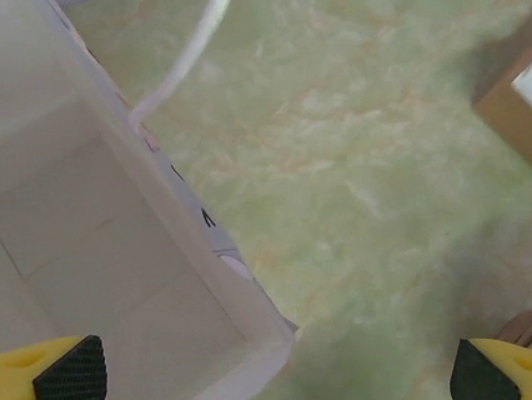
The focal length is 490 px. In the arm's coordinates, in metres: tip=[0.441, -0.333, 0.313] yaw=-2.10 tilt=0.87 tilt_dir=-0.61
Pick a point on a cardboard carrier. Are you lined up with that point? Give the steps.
Cardboard carrier: at (30, 221)
Where the gripper would land if it went straight down: (267, 335)
Gap right in the image ≈ -0.171 m
Gap up in the image ≈ 0.092 m
Image right, in the arm's axes = (cos(yaw), sin(yaw)) = (cos(-2.10), sin(-2.10)) = (-0.505, -0.863)
Image up, in the arm's axes = (-sin(yaw), cos(yaw)) = (0.863, -0.505)
Move = gap right * image right + gap up * image up = -0.171 * (-0.505, -0.863) + 0.092 * (0.863, -0.505) = (0.166, 0.101) m
Goal = tip + move = (0.441, -0.333) + (0.166, 0.101) = (0.607, -0.232) m
Distance to move = sqrt(0.166^2 + 0.101^2) = 0.194 m
Lined up (within 0.02 m)? 0.194 >= 0.02, so no
